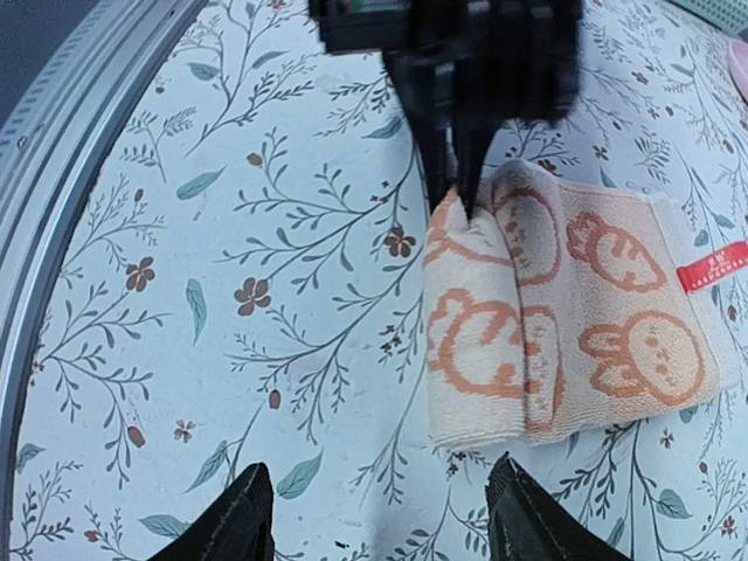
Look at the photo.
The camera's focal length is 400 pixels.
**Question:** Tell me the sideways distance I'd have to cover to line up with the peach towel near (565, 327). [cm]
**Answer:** My estimate is 8.2 centimeters to the right.

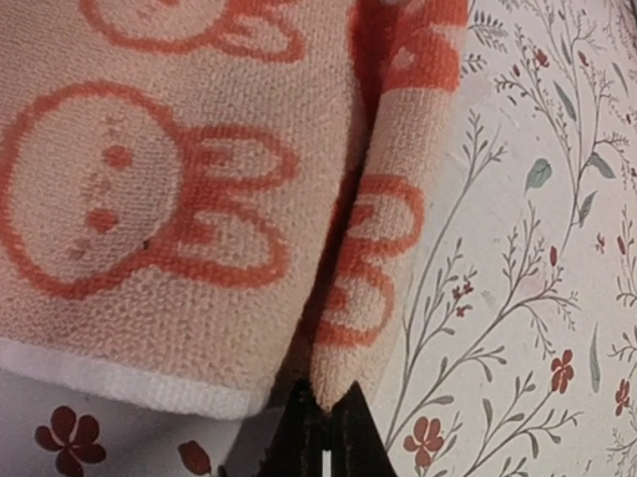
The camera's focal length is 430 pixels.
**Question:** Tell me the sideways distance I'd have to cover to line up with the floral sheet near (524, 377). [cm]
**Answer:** My estimate is 7.2 centimeters to the right.

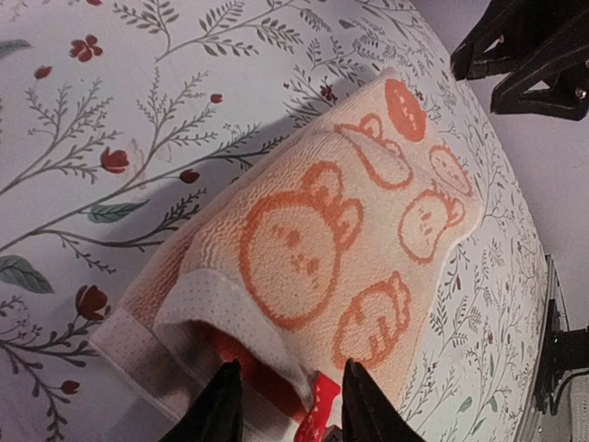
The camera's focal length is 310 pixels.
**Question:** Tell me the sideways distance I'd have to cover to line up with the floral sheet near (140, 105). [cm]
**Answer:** My estimate is 6.5 centimeters to the left.

